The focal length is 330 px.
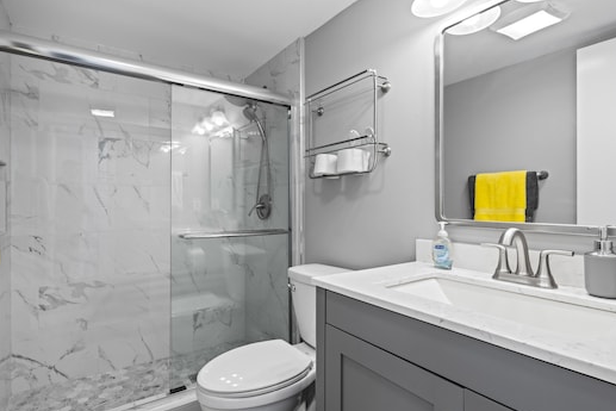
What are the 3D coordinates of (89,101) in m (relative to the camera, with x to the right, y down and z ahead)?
(-1.42, -0.67, 2.05)

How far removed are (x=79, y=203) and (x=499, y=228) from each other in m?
2.28

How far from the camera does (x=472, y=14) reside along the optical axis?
4.02 feet

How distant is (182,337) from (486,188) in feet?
5.91

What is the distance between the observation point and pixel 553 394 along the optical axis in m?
0.56

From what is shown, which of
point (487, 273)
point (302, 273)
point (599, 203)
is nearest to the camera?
point (599, 203)

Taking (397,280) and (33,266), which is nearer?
(397,280)

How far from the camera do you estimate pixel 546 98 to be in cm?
105

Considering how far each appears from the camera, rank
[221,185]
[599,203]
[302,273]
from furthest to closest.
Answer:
[221,185] > [302,273] > [599,203]

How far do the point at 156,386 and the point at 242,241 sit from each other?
972 millimetres

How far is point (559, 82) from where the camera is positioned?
1028mm

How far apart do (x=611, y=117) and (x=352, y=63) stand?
43.1 inches

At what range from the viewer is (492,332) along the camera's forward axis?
62 centimetres

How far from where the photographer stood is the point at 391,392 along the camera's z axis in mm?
813

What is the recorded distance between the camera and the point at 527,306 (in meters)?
0.97

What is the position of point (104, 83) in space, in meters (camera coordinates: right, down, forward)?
(-1.34, -0.80, 2.08)

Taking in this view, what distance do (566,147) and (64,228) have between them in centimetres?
249

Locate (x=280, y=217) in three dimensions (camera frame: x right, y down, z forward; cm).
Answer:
(-18, 8, 211)

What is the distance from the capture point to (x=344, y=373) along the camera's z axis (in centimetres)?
94

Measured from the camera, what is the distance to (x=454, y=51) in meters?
1.29

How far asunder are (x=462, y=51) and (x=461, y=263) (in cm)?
78

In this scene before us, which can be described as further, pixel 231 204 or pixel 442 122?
pixel 231 204
